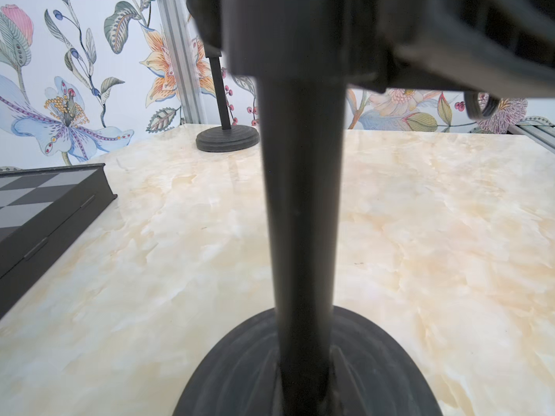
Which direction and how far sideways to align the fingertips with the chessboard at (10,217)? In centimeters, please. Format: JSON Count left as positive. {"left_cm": 22.5}
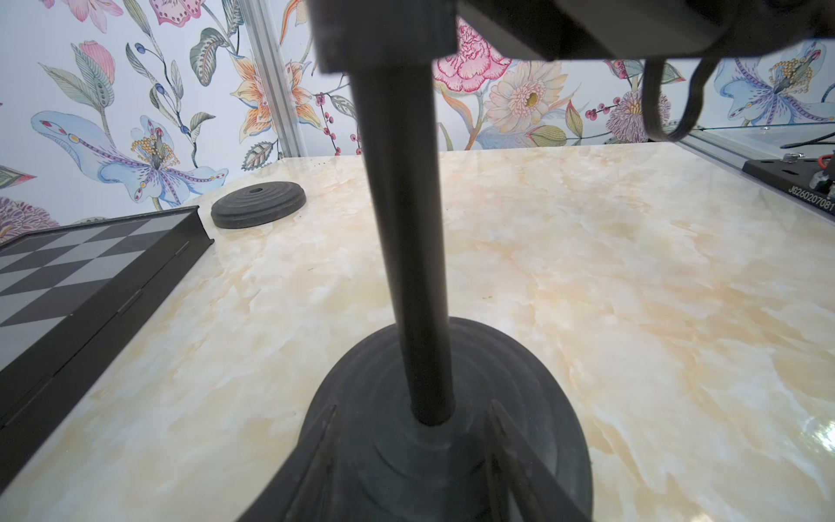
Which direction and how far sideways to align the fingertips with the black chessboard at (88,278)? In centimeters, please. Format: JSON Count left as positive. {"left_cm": 21.4}
